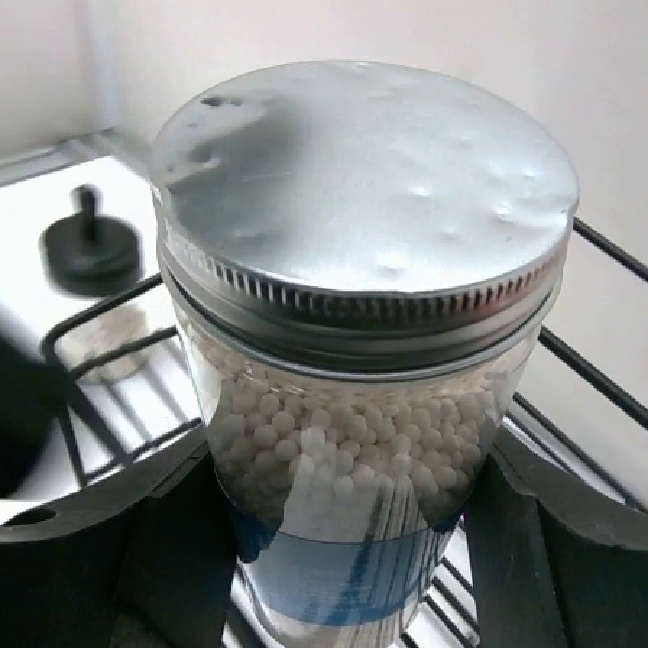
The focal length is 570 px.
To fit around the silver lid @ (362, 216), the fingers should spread 0.049 m.
